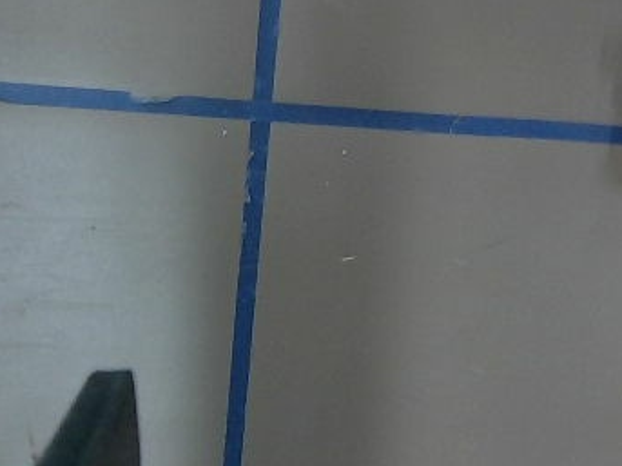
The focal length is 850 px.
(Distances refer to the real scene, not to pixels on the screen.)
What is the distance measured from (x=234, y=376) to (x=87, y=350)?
0.252ft

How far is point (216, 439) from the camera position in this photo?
46.5 cm

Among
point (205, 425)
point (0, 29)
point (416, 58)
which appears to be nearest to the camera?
point (0, 29)

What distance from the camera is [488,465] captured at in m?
0.49

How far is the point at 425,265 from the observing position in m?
0.45

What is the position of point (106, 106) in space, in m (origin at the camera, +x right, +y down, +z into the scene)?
(-0.099, -0.061, 0.409)

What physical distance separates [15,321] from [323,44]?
8.19 inches

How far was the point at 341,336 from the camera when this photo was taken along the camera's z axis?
1.499ft

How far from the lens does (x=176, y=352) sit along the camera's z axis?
1.471 feet

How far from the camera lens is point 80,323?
0.44 meters

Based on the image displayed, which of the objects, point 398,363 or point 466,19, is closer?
point 466,19

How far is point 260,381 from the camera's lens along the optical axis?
459 mm

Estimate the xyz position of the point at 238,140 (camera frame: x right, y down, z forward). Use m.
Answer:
(-0.036, -0.046, 0.421)

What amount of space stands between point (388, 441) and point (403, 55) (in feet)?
0.70

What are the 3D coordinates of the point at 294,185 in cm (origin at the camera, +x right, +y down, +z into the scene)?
(-0.8, -2.4, 43.1)

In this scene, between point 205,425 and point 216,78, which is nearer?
point 216,78

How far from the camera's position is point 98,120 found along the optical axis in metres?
0.41

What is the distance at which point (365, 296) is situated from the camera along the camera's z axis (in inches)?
17.79

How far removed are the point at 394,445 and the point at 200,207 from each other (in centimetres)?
17.3

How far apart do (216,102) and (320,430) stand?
0.616 feet

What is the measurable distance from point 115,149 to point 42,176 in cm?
3.7

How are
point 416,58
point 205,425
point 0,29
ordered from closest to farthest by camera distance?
point 0,29 < point 416,58 < point 205,425

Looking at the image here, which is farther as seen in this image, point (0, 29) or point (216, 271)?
point (216, 271)
